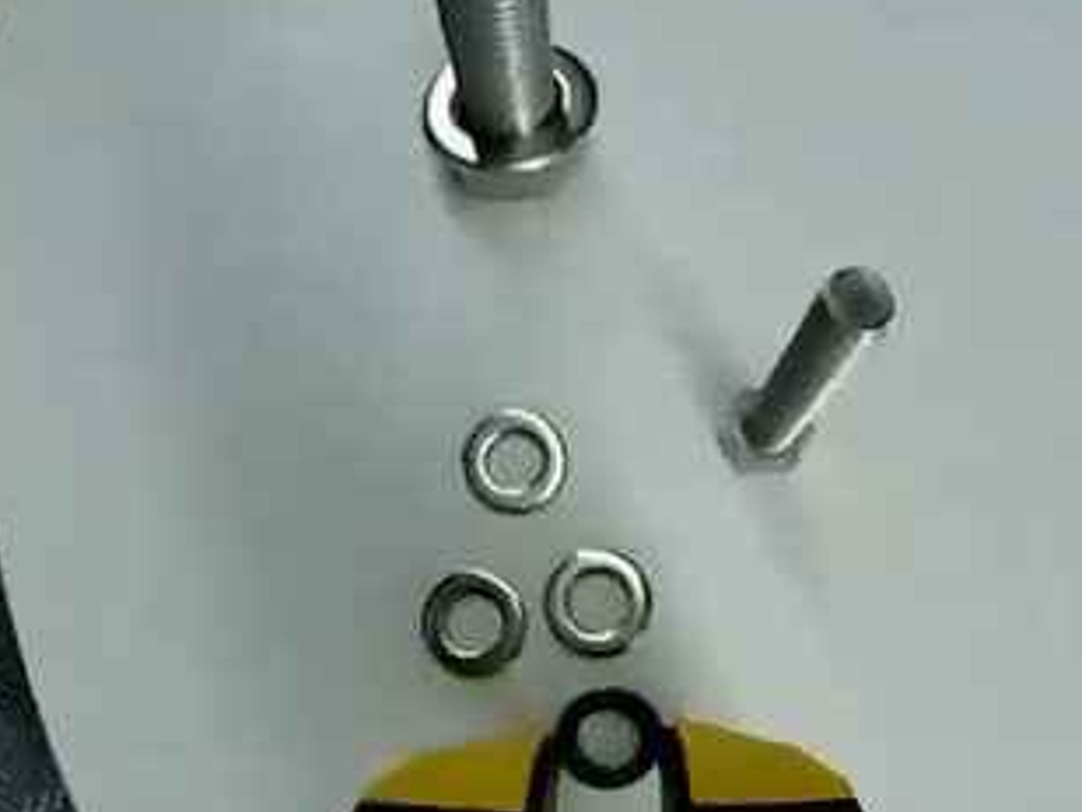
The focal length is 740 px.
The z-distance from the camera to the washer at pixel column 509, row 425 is 145 mm.
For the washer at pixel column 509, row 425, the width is 20 mm.
